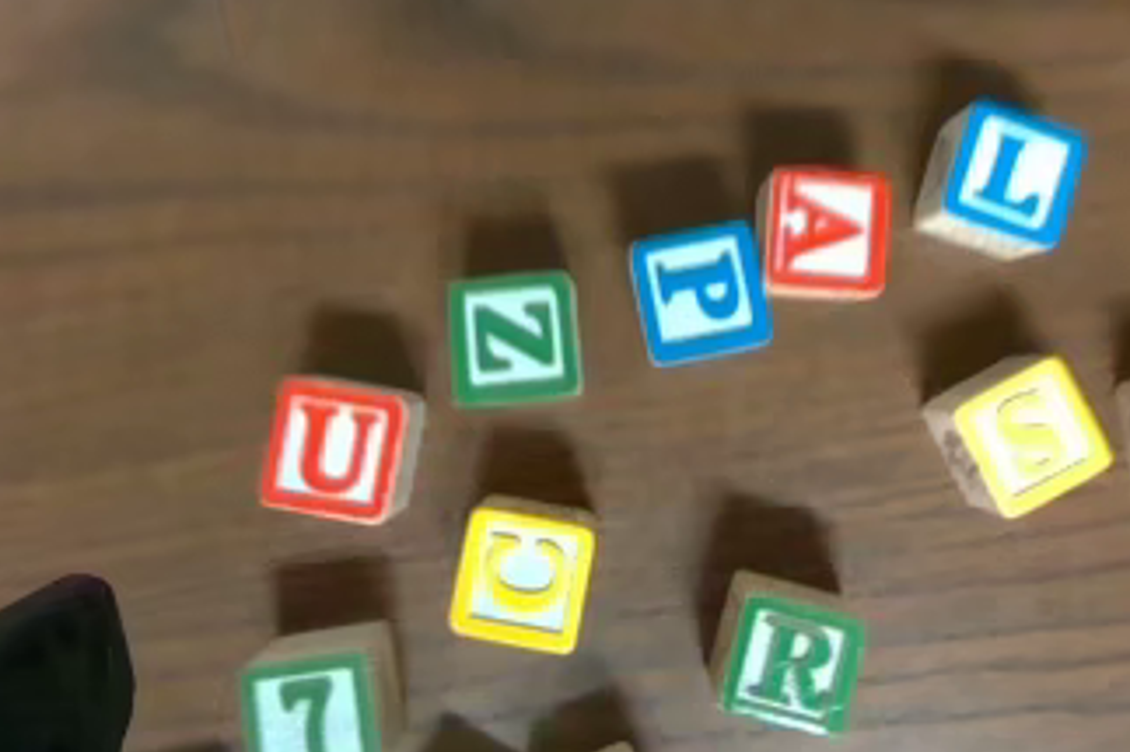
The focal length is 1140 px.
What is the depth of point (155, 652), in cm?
29.1
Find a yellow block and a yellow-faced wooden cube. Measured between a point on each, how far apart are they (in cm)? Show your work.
Yellow block: pixel (1030, 431), depth: about 27.7 cm
Yellow-faced wooden cube: pixel (533, 540), depth: about 26.9 cm
Difference across the image: about 12.3 cm
Depth difference = 27.7 - 26.9 = 0.8 cm
Straight-line distance = sqrt(difference across the image^2 + depth difference^2) = sqrt(12.3^2 + 0.8^2) = 12.3 cm
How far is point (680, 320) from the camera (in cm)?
27.6
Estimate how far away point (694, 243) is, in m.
0.278
